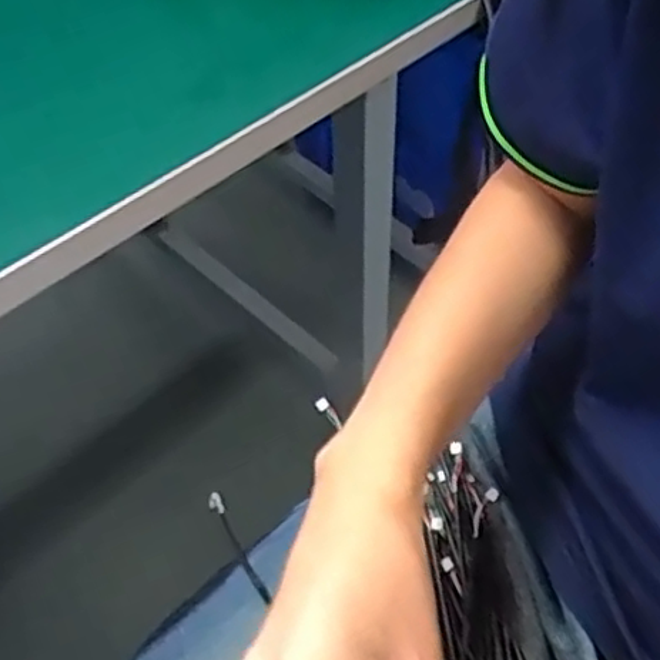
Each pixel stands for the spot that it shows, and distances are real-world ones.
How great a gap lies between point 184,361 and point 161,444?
116 millimetres

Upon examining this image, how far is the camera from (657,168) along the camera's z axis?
286 millimetres

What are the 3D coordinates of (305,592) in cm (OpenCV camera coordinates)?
(-0.7, 8.5, 27.6)

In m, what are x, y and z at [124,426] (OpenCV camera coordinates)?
(-0.260, 0.122, 1.091)

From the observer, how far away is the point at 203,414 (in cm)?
110.3

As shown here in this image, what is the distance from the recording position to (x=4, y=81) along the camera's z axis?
0.540 meters

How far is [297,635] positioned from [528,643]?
227 mm

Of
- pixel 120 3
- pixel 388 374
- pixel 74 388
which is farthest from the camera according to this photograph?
pixel 74 388

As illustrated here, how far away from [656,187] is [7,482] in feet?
3.027

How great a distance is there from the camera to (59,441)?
1.053 metres

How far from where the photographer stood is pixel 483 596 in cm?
43.5

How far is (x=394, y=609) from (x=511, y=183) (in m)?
0.216

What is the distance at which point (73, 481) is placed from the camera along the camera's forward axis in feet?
3.516

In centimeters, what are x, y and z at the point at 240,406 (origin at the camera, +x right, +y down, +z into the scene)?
(-11.6, 10.0, 110.9)

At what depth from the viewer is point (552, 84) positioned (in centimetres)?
33.4

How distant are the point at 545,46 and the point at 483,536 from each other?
0.257m

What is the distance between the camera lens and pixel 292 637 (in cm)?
26.1

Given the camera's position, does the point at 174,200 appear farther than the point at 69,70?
No

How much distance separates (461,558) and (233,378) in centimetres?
74.0

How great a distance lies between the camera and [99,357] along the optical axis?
3.411 feet

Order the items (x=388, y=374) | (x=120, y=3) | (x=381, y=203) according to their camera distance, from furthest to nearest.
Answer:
(x=381, y=203) > (x=120, y=3) > (x=388, y=374)

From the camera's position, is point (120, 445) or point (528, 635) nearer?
point (528, 635)
